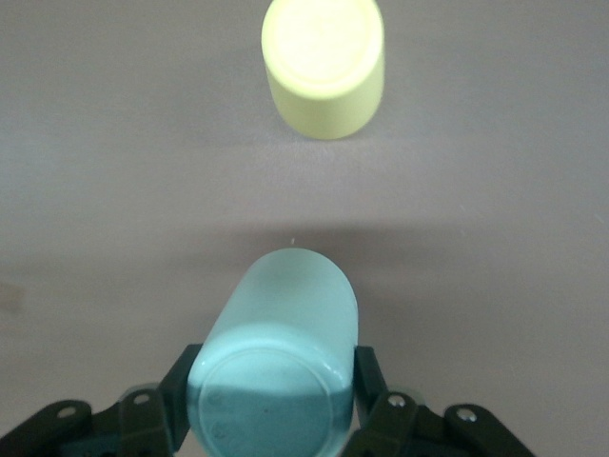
Please tell me whether the mint green cup at (286, 334) or the surface at (171, 72) is farther from the camera.

The surface at (171, 72).

Determine the distance from the yellow cup at (324, 68) to the mint green cup at (286, 334).

12.1 centimeters.

Is the yellow cup at (324, 68) at less than 8 centimeters from the camera?

No.

quick check: the surface at (52, 438) or the surface at (399, 317) closer to cam?

The surface at (52, 438).

How far away does the surface at (15, 104) sit from the point where this was shot?

26.8 centimeters.

